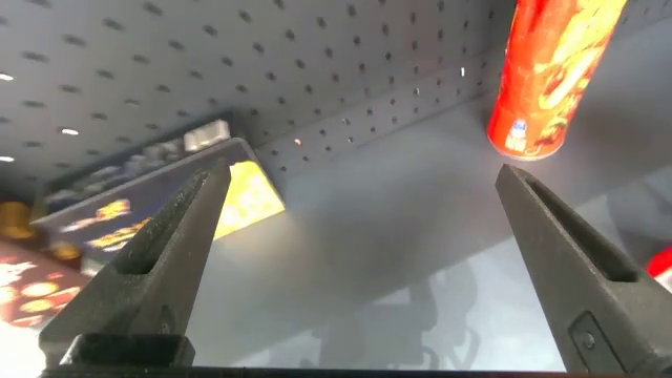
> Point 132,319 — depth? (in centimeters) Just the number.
6.7
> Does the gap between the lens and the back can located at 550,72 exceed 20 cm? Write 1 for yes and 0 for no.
1
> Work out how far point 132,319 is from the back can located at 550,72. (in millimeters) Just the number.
278
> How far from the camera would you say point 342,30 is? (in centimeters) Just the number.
26.5
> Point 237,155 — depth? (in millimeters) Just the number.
266
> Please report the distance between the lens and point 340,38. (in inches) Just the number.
10.6
